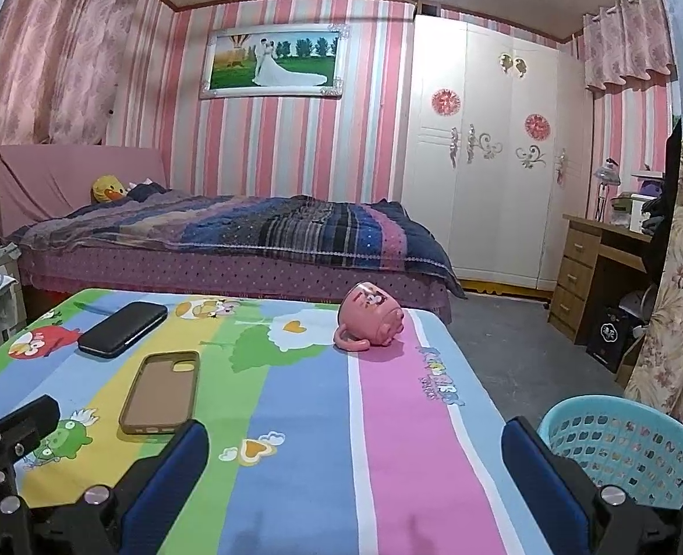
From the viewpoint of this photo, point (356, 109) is 2.96 meters away.
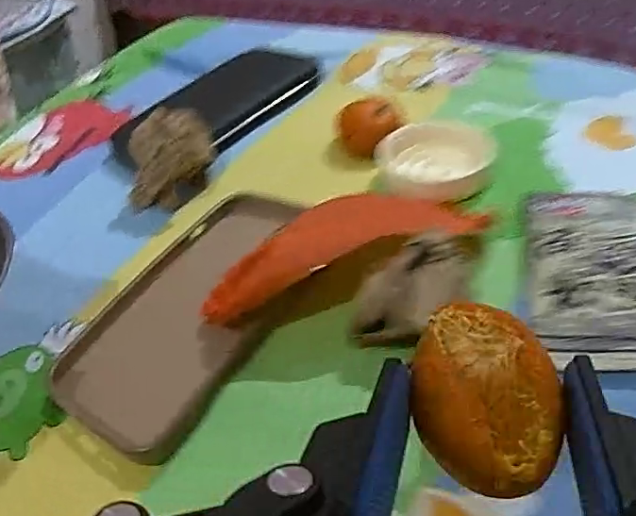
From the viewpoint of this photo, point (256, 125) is 0.38 meters away.
